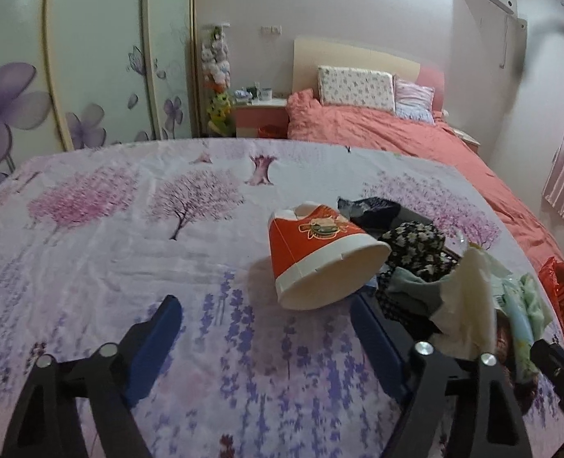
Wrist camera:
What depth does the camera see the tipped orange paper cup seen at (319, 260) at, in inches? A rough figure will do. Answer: 6
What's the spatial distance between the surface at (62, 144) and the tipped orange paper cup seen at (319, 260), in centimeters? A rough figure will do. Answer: 99
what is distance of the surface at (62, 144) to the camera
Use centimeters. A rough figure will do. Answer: 62
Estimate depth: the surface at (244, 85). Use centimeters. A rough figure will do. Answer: 196
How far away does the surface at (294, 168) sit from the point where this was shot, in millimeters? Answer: 371
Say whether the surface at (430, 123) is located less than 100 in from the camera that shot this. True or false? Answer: true
